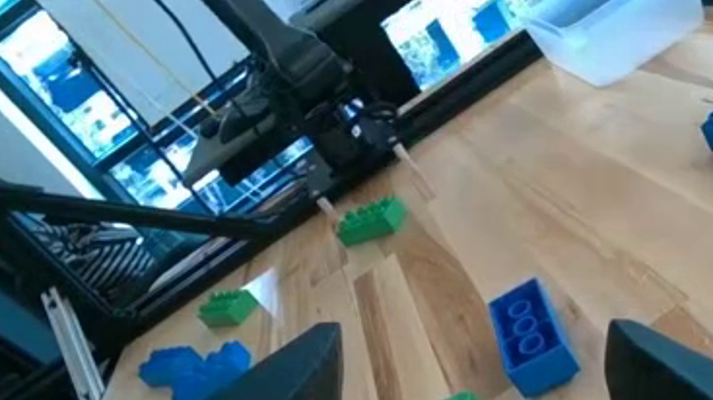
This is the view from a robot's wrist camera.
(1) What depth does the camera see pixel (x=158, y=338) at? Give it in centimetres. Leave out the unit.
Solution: 74.0
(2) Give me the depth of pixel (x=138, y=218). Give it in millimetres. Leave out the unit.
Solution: 750
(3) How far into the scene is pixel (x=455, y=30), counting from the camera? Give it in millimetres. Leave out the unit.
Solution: 3133
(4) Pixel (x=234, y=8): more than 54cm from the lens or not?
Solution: Yes.
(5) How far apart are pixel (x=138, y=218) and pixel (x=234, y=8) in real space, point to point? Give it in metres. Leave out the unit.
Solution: 0.259
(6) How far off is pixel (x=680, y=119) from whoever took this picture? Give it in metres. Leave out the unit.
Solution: 0.433
